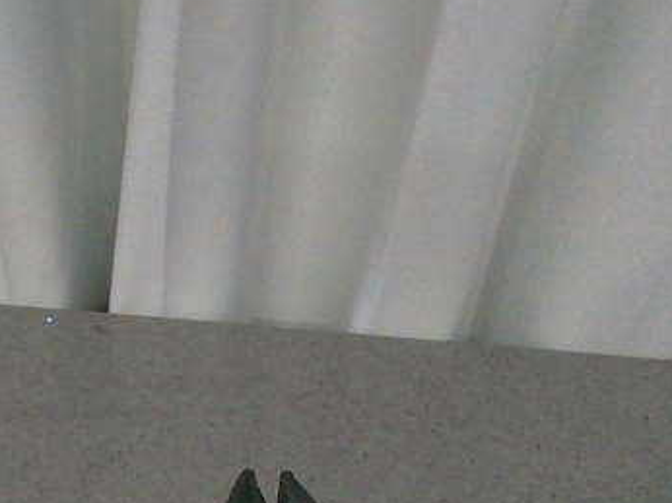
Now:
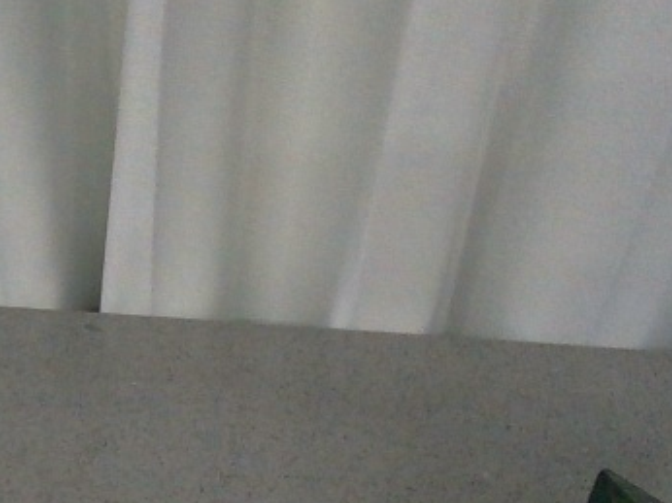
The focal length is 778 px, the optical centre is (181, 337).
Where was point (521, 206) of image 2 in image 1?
[556, 210]
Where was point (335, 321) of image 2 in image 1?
[355, 326]
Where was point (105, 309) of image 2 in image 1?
[115, 310]
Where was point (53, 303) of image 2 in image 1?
[60, 303]
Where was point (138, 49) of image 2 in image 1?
[152, 40]
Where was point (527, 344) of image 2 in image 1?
[556, 354]
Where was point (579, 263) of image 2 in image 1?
[616, 270]
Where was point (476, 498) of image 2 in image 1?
out of view
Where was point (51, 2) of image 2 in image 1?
out of view
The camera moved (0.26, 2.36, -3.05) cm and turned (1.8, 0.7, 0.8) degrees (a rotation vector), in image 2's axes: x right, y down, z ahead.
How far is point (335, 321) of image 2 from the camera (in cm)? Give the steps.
In image 1: (355, 326)
Lens distortion: small
Without the rotation = (355, 326) rotated by (-1.8, -0.7, -0.8) degrees = (345, 348)
Shift in y = 348 − 321 = 27 px
Pixels from centre = 348 − 337 = 11 px
Depth = (focal length × move down − pixels from centre × move ahead) ÷ shift = (778 × 2.36 − 11 × (-3.05)) ÷ 27 = (1836.08 − (-33.55)) ÷ 27 = 1869.63 ÷ 27 = 69.2 cm
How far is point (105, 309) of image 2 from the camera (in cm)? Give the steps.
In image 1: (115, 310)
Lens distortion: small
Without the rotation = (115, 310) rotated by (-1.8, -0.7, -0.8) degrees = (105, 335)
Shift in y = 335 − 309 = 26 px
Pixels from centre = 335 − 337 = -2 px
Depth = (focal length × move down − pixels from centre × move ahead) ÷ shift = (778 × 2.36 − (-2) × (-3.05)) ÷ 26 = (1836.08 − 6.1) ÷ 26 = 1829.98 ÷ 26 = 70.4 cm
